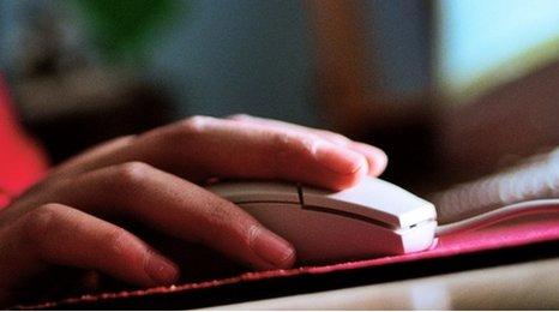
Operator: Not the pixel distance, the real one: how far is the computer mouse at (337, 219) from pixel (192, 40), in meters?
Robot: A straight line from the computer mouse at (337, 219) to pixel (192, 40) would be 0.191 m long.
Operator: depth from camera for the computer mouse at (337, 219)
Measure in meters.
Robot: From where the picture was taken, the computer mouse at (337, 219) is about 0.540 m away.
Operator: Estimate depth: pixel (469, 112). Measure in meters.
Robot: The camera is separated from pixel (469, 112) by 0.690 m.
Operator: Work out how far pixel (250, 244) is from the camera's viewpoint. Measure in meters.
Robot: Pixel (250, 244) is at a depth of 0.539 m.
Operator: Estimate depth: pixel (158, 180). Measure in meters.
Robot: From the lens, pixel (158, 180) is about 0.563 m away.
Operator: i need the depth for pixel (192, 40)
Measure in meters.
Robot: The distance between the lens and pixel (192, 40) is 0.699 m.
Operator: Roughly how far is pixel (469, 112) from pixel (158, 180) in the actual scene, in meters?
Robot: The estimated distance from pixel (158, 180) to pixel (469, 112) is 0.193 m.
